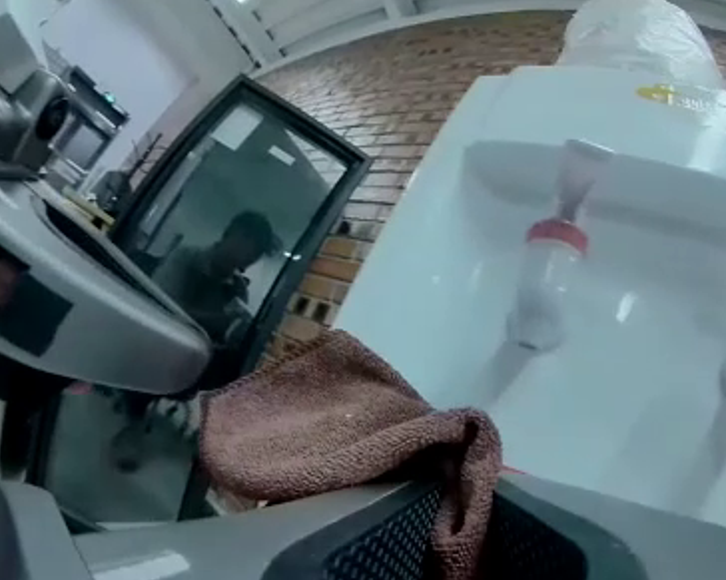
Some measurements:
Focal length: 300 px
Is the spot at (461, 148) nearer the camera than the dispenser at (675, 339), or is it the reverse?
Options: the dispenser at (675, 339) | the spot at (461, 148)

the dispenser at (675, 339)

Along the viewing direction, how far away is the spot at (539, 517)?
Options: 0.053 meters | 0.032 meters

0.053 meters

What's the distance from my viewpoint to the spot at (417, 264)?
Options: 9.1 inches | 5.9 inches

5.9 inches

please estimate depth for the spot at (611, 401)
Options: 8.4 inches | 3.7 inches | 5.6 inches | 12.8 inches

3.7 inches

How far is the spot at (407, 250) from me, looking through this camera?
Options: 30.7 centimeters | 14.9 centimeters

14.9 centimeters

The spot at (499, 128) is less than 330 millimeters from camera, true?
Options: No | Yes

Yes

